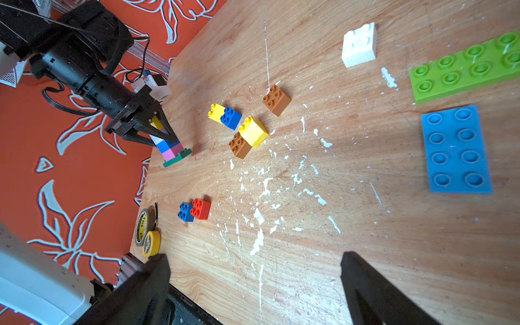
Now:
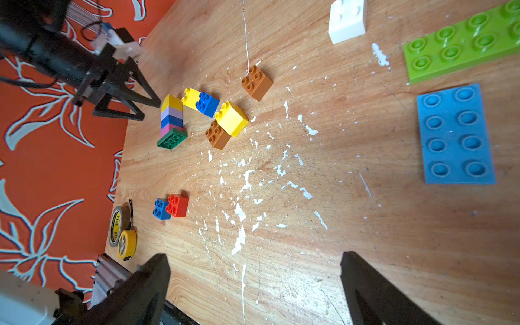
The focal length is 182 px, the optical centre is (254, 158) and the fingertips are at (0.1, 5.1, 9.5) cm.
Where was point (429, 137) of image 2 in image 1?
[432, 151]
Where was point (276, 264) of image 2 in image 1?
[292, 264]
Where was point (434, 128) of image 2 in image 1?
[437, 143]
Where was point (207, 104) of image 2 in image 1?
[231, 118]
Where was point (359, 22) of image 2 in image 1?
[369, 50]
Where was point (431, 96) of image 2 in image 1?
[434, 115]
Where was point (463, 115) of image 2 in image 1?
[462, 132]
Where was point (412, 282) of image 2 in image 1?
[419, 282]
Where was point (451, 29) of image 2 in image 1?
[450, 58]
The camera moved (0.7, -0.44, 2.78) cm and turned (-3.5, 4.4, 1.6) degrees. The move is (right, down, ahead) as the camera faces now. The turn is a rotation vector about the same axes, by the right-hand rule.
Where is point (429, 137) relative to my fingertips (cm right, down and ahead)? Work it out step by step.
In image 1: (432, 151)
Lens distortion: small
Without the rotation = (432, 151) rotated by (3.5, -4.4, -1.6) degrees = (407, 136)
Disparity in x = 407 - 429 = -22 px
Pixels from centre = 407 - 254 = 153 px
Depth = (focal length · move right - pixels from centre · move ahead) / disparity = (182 · 0.7 - 153 · 2.78) / (-22) = (127.4 - 425.34) / (-22) = -297.94 / (-22) = 13.5 cm
Right of the camera ≈ 13.0 cm
Down from the camera ≈ -1.4 cm
Offset = (right, down, depth) - fingertips = (13.0, -1.4, 13.5) - (0.1, 5.1, 9.5) = (12.9, -6.5, 4.0) cm
Between the fingers? no
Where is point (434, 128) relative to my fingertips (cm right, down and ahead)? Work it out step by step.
In image 1: (437, 143)
Lens distortion: small
Without the rotation = (437, 143) rotated by (3.5, -4.4, -1.6) degrees = (411, 129)
Disparity in x = 411 - 434 = -23 px
Pixels from centre = 411 - 254 = 157 px
Depth = (focal length · move right - pixels from centre · move ahead) / disparity = (182 · 0.7 - 157 · 2.78) / (-23) = (127.4 - 436.46) / (-23) = -309.06 / (-23) = 13.4 cm
Right of the camera = (x - centre x) · depth / focal length = (434 - 254) · 13.4 / 182 = 13.3 cm
Down from the camera = (y - centre y) · depth / focal length = (128 - 158) · 13.4 / 182 = -2.2 cm
Offset = (right, down, depth) - fingertips = (13.3, -2.2, 13.4) - (0.1, 5.1, 9.5) = (13.2, -7.3, 3.9) cm
Between the fingers? no
